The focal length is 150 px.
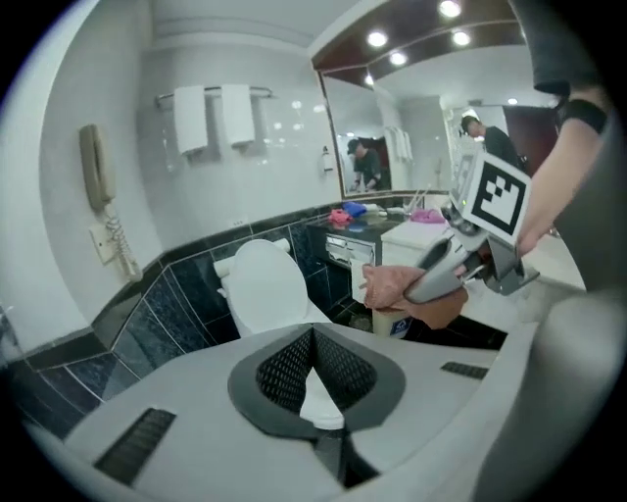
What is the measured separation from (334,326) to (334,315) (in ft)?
4.049

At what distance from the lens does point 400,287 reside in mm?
174

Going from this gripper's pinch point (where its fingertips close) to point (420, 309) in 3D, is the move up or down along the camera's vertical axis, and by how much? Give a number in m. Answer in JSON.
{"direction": "down", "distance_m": 0.028}

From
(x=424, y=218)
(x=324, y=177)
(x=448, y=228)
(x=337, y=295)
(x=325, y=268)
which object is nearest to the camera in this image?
(x=448, y=228)

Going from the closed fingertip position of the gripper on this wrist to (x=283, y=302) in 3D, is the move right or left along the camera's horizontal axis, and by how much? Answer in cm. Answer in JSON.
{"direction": "left", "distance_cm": 13.7}

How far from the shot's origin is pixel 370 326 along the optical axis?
3.342ft

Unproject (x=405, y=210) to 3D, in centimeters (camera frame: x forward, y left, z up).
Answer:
(79.6, -57.5, 23.3)

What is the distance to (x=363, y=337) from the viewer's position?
0.081 m

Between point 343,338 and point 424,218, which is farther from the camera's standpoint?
point 424,218

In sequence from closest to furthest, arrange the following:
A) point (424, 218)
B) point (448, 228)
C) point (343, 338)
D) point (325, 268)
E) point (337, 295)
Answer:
point (343, 338), point (448, 228), point (424, 218), point (325, 268), point (337, 295)

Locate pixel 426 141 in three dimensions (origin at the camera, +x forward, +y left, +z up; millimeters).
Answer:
(1204, -1323, 1220)

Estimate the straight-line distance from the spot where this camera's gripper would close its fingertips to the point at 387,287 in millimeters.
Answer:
108

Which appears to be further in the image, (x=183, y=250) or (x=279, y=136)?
(x=279, y=136)

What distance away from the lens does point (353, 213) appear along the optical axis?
85.9cm

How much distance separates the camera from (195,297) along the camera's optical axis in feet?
2.171

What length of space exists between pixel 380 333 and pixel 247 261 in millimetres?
900

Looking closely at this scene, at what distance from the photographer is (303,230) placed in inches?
37.78

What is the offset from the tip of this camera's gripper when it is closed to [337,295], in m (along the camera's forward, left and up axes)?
(1.190, -0.238, -0.376)

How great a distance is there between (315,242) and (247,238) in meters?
0.418

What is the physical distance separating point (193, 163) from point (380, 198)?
1171 mm

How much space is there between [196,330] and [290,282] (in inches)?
21.69

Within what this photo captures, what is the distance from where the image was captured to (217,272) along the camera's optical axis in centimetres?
65.0

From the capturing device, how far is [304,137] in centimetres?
81.4

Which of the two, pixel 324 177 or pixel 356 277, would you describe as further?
pixel 324 177

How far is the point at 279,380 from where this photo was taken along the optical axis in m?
0.061

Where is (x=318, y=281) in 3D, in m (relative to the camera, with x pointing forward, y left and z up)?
(1.133, -0.065, -0.260)

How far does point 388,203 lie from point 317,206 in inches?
21.01
